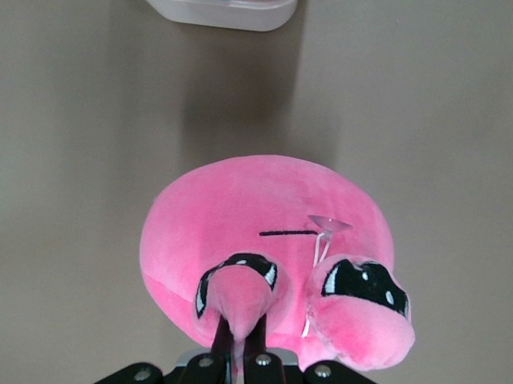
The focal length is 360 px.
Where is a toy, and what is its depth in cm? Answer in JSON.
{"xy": [251, 237], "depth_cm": 22.3}
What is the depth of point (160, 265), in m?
0.23
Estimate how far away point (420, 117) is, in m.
0.48
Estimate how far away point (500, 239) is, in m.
0.49
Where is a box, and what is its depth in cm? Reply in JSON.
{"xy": [241, 4], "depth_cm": 34.6}
